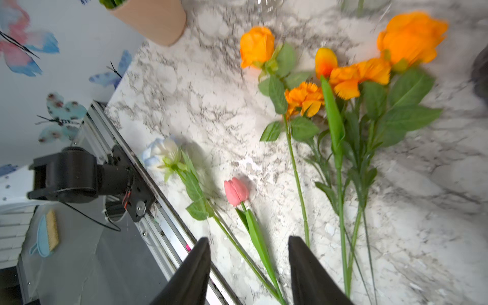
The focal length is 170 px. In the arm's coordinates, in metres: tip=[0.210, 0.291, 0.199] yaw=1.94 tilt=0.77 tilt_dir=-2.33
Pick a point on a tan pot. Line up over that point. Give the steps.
Tan pot: at (156, 18)
Spot straight below the gripper: (292, 212)
Offset right in the picture ≈ -0.237 m
Offset up in the picture ≈ 0.346 m
Picture right, in the arm's axes = (cos(yaw), sin(yaw)) = (cos(1.94), sin(1.94)) = (-0.361, 0.933)
Picture up, in the arm's axes = (-sin(yaw), cos(yaw)) = (-0.933, -0.361)
Move = offset right * picture right + offset up * picture up = -0.237 * (-0.361, 0.933) + 0.346 * (-0.933, -0.361) = (-0.237, -0.346) m
New position = tip + move = (0.210, 0.291) + (-0.237, -0.346) = (-0.027, -0.055) m
Distance to move = sqrt((-0.237)^2 + (-0.346)^2) = 0.419 m
Lined up already (within 0.02 m)? 0.419 >= 0.02, so no
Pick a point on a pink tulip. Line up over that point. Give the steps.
Pink tulip: at (236, 189)
Spot straight below the gripper: (292, 212)
Offset right in the picture ≈ -0.081 m
Offset up in the picture ≈ 0.031 m
Picture right, in the arm's axes = (cos(yaw), sin(yaw)) = (cos(1.94), sin(1.94)) = (-0.361, 0.933)
Picture up, in the arm's axes = (-sin(yaw), cos(yaw)) = (-0.933, -0.361)
Move = offset right * picture right + offset up * picture up = -0.081 * (-0.361, 0.933) + 0.031 * (-0.933, -0.361) = (0.000, -0.087) m
New position = tip + move = (0.210, 0.291) + (0.000, -0.087) = (0.210, 0.204) m
Distance to move = sqrt(0.000^2 + (-0.087)^2) = 0.087 m
Lined up already (within 0.02 m)? 0.087 >= 0.02, so no
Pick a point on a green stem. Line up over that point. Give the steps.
Green stem: at (268, 286)
Spot straight below the gripper: (292, 212)
Offset right in the picture ≈ -0.042 m
Offset up in the picture ≈ -0.104 m
Picture right, in the arm's axes = (cos(yaw), sin(yaw)) = (cos(1.94), sin(1.94)) = (-0.361, 0.933)
Picture up, in the arm's axes = (-sin(yaw), cos(yaw)) = (-0.933, -0.361)
Move = offset right * picture right + offset up * picture up = -0.042 * (-0.361, 0.933) + (-0.104) * (-0.933, -0.361) = (0.112, -0.002) m
New position = tip + move = (0.210, 0.291) + (0.112, -0.002) = (0.322, 0.289) m
Distance to move = sqrt(0.112^2 + (-0.002)^2) = 0.112 m
Lined up already (within 0.02 m)? 0.112 >= 0.02, so no
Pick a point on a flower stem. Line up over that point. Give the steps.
Flower stem: at (287, 130)
Spot straight below the gripper: (292, 212)
Offset right in the picture ≈ 0.001 m
Offset up in the picture ≈ 0.116 m
Picture right, in the arm's axes = (cos(yaw), sin(yaw)) = (cos(1.94), sin(1.94)) = (-0.361, 0.933)
Picture up, in the arm's axes = (-sin(yaw), cos(yaw)) = (-0.933, -0.361)
Move = offset right * picture right + offset up * picture up = 0.001 * (-0.361, 0.933) + 0.116 * (-0.933, -0.361) = (-0.109, -0.041) m
New position = tip + move = (0.210, 0.291) + (-0.109, -0.041) = (0.101, 0.250) m
Distance to move = sqrt((-0.109)^2 + (-0.041)^2) = 0.116 m
Lined up already (within 0.02 m)? 0.116 >= 0.02, so no
